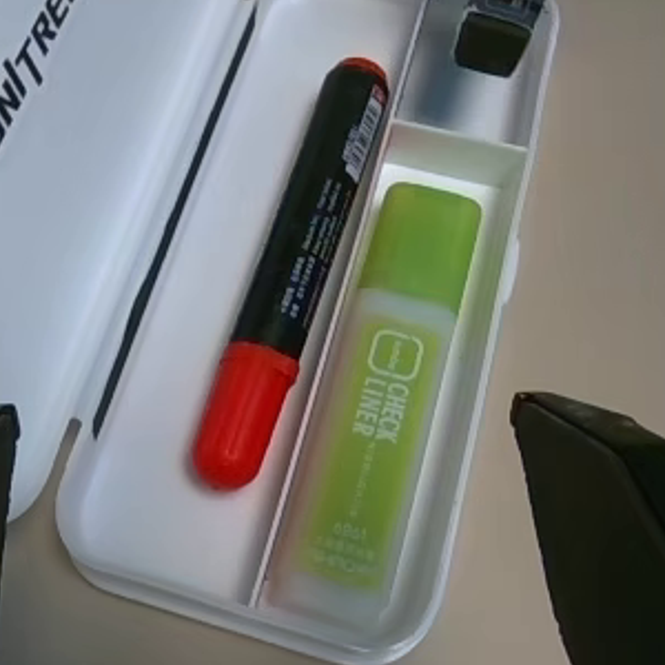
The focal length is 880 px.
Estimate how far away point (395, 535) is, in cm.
19.2
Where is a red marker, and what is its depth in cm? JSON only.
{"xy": [258, 371], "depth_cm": 20.2}
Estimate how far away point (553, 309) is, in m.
0.223
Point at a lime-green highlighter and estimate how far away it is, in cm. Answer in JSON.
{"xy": [371, 417], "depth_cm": 19.9}
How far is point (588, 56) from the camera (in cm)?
25.7
